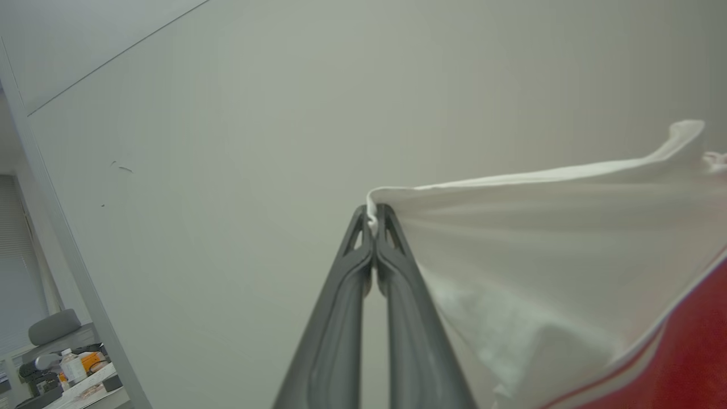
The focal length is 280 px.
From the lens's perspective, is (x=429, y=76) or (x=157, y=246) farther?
(x=157, y=246)

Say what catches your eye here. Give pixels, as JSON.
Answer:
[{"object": "garment", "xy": [539, 238]}]

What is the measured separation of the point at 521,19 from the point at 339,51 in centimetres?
26.0

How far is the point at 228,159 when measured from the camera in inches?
13.68

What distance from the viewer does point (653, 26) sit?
14.72 inches

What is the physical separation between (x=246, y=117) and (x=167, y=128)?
0.124 metres

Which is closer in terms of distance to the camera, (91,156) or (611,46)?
(611,46)

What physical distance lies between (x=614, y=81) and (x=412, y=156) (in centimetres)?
31.8

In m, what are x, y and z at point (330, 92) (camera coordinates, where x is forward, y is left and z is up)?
(0.325, 0.038, 0.122)

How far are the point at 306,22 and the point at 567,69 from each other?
35.1cm

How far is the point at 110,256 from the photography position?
0.463 metres

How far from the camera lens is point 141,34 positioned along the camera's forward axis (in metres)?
0.402

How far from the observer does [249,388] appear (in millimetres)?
356

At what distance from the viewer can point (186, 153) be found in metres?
0.359

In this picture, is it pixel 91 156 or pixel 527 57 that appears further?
pixel 91 156

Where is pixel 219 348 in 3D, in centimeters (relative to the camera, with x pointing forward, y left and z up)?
(36.0, 19.0, -20.3)

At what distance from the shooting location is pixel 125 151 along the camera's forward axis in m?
0.425

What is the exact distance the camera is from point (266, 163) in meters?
0.341
